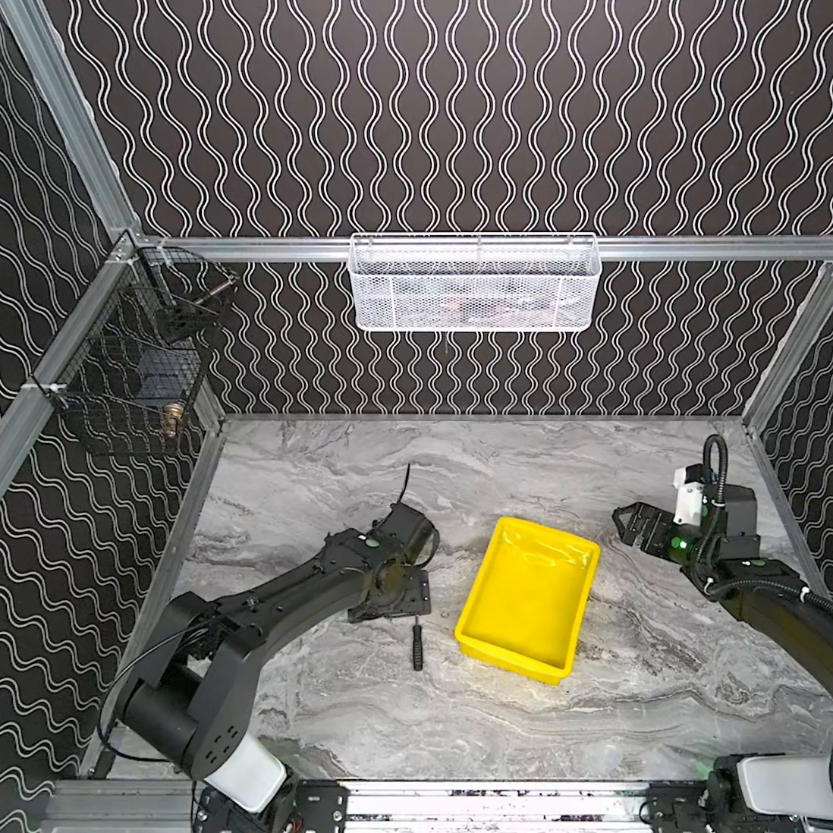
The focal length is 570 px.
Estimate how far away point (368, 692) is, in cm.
86.8
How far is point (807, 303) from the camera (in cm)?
104.1
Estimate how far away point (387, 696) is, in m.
0.866
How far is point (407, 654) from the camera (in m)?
0.901
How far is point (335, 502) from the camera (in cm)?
108.8
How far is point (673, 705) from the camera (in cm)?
85.7
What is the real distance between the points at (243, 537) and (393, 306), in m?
0.503
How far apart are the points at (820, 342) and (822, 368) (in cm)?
5.2
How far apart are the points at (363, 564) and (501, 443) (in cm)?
62.4
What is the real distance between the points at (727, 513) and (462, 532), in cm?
48.5
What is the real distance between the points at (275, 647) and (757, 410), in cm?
111.4
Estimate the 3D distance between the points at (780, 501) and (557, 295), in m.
0.662
